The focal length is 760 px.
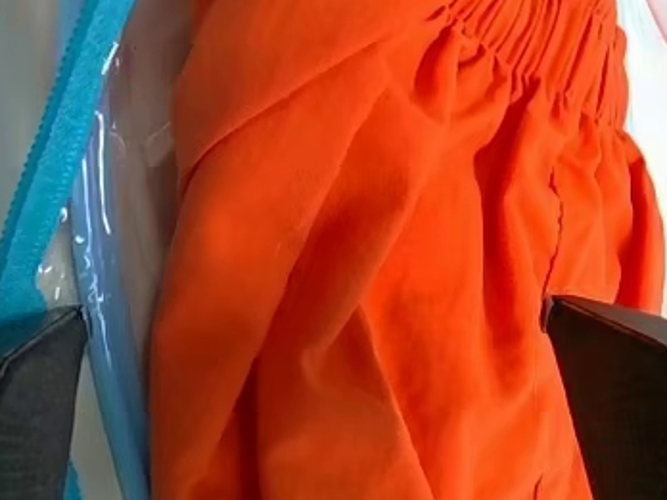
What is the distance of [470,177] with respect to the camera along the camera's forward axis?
0.482 feet

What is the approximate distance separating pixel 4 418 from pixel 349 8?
0.210ft

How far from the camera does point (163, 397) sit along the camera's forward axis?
0.098m

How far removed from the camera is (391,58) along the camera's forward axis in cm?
11.4

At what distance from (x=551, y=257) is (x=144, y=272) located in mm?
101

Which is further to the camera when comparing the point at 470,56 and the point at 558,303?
the point at 470,56

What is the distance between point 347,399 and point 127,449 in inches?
1.23

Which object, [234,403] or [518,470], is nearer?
[234,403]

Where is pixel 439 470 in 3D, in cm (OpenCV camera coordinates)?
(1.8, 3.7, 12.8)

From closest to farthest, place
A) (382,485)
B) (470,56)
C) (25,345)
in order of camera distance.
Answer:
(25,345), (382,485), (470,56)

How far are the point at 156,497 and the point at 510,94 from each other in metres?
0.110

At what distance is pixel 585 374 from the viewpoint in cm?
9.8

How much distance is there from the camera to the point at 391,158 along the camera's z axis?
11.4 centimetres

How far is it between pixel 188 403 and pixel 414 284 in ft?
0.158

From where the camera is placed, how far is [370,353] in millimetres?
111

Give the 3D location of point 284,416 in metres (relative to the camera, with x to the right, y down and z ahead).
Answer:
(-0.007, 0.023, 0.103)

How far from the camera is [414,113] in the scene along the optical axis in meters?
0.119

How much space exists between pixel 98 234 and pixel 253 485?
41 mm

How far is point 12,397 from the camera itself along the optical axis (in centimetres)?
7.1

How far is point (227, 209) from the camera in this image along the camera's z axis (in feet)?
0.316

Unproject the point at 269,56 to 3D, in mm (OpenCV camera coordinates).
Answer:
(-8, -24, 93)

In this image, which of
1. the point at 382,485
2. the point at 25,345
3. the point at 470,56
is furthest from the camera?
the point at 470,56

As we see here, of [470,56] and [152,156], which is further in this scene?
[470,56]
